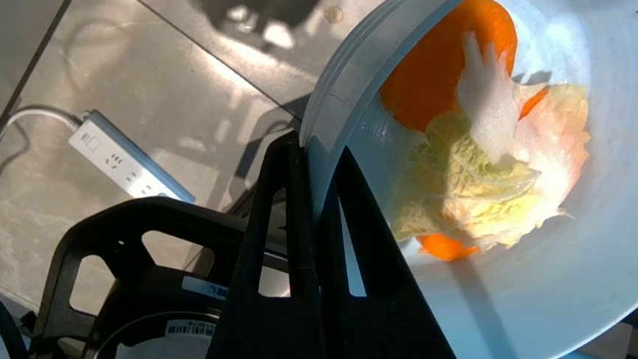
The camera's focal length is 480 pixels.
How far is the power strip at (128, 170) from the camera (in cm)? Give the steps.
True size ≈ 6.5 cm
Endpoints: (117, 184), (145, 152)
Size in the image = √((145 - 117)² + (184 - 152)²) = 43 px
Depth = focal length × true size / size in the image = 480 × 6.5 / 43 = 72.6 cm
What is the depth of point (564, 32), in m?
0.18
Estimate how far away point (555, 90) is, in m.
0.19
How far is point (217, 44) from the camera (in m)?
0.67
